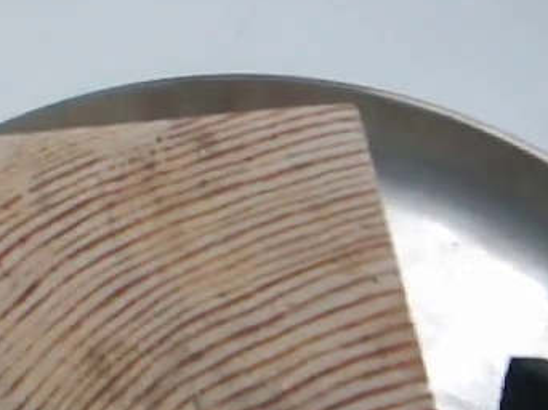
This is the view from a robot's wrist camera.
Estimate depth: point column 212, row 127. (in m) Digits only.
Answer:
0.141
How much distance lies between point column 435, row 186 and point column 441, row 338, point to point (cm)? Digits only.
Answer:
4.3
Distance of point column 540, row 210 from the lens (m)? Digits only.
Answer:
0.214
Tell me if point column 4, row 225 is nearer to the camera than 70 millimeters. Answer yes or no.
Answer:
no
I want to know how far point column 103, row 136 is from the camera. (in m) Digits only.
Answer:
0.139
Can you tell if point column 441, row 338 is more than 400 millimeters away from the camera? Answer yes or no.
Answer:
no
